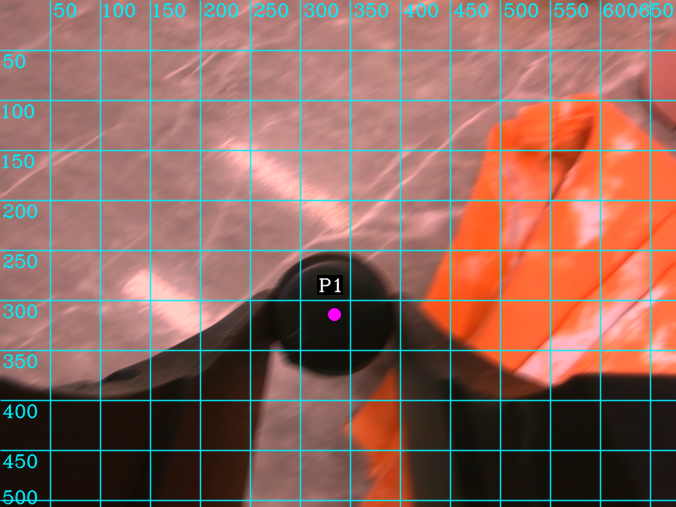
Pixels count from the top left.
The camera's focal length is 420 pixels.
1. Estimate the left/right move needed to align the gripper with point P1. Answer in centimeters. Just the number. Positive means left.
-0.2
